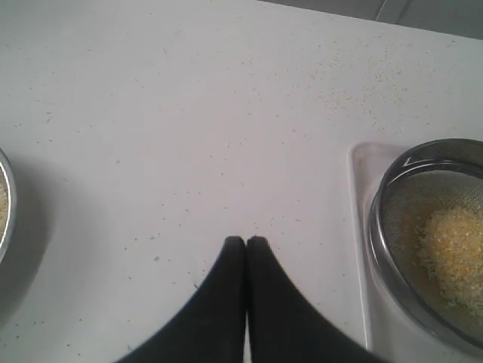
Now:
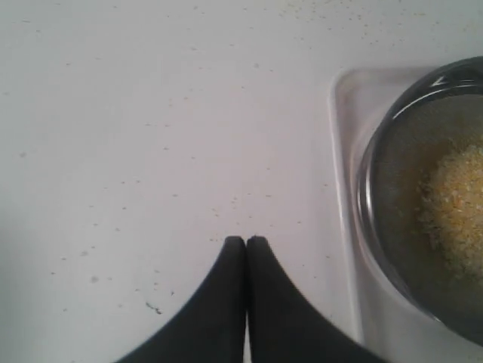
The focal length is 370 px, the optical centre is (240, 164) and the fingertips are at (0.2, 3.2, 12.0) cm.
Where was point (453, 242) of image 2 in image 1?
[445, 275]
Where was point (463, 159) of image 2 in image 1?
[450, 214]
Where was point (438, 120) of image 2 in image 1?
[429, 186]
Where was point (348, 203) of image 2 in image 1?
[361, 235]
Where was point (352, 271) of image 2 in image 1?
[363, 287]
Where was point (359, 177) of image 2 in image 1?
[370, 218]
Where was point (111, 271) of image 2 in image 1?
[170, 255]
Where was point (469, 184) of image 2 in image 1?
[456, 230]
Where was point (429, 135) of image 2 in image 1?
[423, 195]
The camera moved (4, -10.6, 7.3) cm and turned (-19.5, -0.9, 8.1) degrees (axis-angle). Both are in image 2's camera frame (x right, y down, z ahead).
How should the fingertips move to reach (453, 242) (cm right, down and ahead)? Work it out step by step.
Same point in image 1: (445, 275)
Lens distortion: small
Corrected for the turn = (445, 275) rotated by (19.5, 0.9, -8.1) degrees = (451, 117)
Shift in y = 117 − 242 = -125 px
Pixels from centre = 117 − 164 = -47 px
Depth = (focal length × move down − pixels from centre × move ahead) / shift = (370 × (-10.6) − (-47) × 7.3) / (-125) = (-3922 − (-343.1)) / (-125) = -3578.9 / (-125) = 28.6 cm
Right of the camera ≈ 16.2 cm
Down from the camera ≈ 5.9 cm
Offset = (right, down, depth) − fingertips = (16.2, 5.9, 28.6) − (0.2, 3.2, 12.0) = (16.0, 2.7, 16.6) cm
Between the fingers? no
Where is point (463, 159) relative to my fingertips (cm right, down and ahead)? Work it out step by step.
Same point in image 1: (450, 214)
Lens distortion: small
Corrected for the turn = (450, 214) rotated by (19.5, 0.9, -8.1) degrees = (459, 55)
Shift in y = 55 − 159 = -104 px
Pixels from centre = 55 − 164 = -109 px
Depth = (focal length × move down − pixels from centre × move ahead) / shift = (370 × (-10.6) − (-109) × 7.3) / (-104) = (-3922 − (-795.7)) / (-104) = -3126.3 / (-104) = 30.1 cm
Right of the camera ≈ 17.9 cm
Down from the camera ≈ -0.4 cm
Offset = (right, down, depth) − fingertips = (17.9, -0.4, 30.1) − (0.2, 3.2, 12.0) = (17.7, -3.6, 18.1) cm
Between the fingers? no
